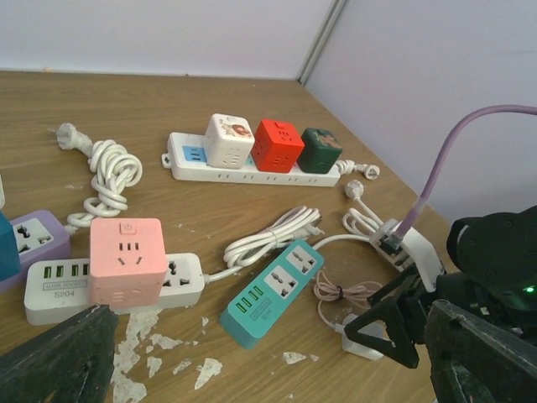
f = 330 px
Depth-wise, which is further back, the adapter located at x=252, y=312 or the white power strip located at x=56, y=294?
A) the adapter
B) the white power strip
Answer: A) the adapter
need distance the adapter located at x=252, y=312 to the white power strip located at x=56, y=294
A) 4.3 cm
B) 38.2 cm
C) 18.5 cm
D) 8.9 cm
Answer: C) 18.5 cm
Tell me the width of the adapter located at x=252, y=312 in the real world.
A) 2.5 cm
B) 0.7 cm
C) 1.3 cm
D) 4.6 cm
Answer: D) 4.6 cm
